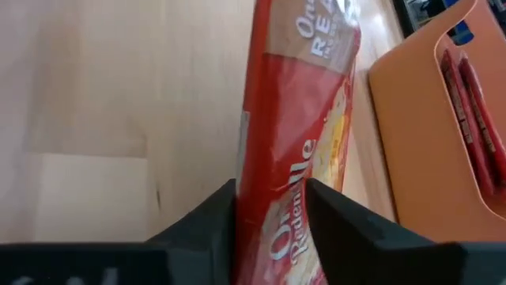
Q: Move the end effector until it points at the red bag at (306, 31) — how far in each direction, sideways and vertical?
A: Correction is 0.007 m to the right and 0.060 m up.
